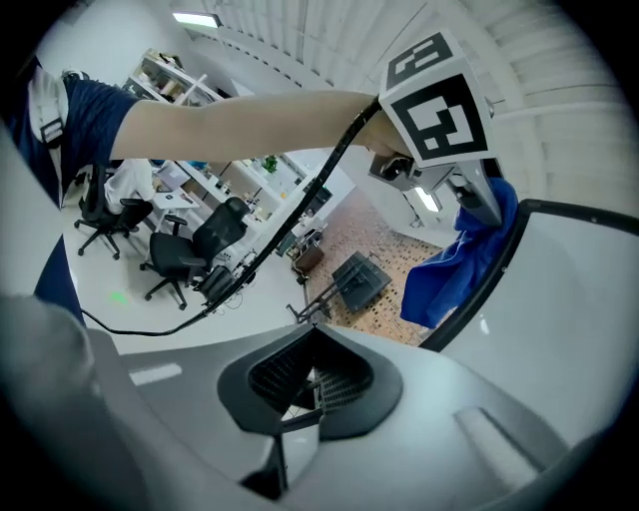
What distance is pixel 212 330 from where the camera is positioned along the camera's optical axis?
1.22 meters

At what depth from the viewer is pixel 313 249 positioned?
12.938 ft

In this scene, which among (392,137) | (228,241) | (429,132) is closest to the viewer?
(429,132)

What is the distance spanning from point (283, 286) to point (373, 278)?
6.179 ft

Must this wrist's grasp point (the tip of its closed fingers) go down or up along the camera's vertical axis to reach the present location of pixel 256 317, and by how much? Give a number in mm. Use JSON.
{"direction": "down", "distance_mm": 874}

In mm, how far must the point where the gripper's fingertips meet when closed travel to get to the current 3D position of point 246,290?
2324

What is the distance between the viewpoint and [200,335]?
107.7 cm

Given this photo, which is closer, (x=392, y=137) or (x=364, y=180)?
(x=392, y=137)

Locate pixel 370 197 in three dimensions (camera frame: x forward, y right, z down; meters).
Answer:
(2.146, 0.826, -0.802)

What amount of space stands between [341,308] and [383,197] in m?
1.85

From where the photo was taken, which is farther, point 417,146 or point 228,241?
point 228,241

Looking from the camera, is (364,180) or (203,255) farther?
(364,180)

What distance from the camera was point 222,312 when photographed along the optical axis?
1.48m

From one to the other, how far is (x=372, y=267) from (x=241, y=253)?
5.860 ft

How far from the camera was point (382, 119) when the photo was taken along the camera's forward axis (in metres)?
0.13

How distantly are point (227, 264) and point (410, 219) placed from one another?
9.059 feet

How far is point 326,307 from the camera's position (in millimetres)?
2315

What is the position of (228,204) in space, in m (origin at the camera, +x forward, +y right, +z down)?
(1.247, -0.828, -0.424)

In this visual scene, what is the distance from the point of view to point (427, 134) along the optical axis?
0.306 ft

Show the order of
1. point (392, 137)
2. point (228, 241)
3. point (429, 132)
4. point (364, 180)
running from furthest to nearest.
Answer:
point (364, 180), point (228, 241), point (392, 137), point (429, 132)

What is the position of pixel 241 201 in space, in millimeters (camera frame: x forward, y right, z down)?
(1278, -708, -453)

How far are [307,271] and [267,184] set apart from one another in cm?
289.8

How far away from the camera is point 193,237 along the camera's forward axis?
1.24 m

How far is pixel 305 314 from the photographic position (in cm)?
239.9

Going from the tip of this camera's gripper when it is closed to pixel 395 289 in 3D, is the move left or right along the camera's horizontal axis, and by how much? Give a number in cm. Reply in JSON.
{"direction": "right", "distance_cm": 102.0}

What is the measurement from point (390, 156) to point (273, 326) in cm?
226.3

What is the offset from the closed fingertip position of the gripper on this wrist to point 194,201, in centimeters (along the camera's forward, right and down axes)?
(124.6, -136.1, -59.3)
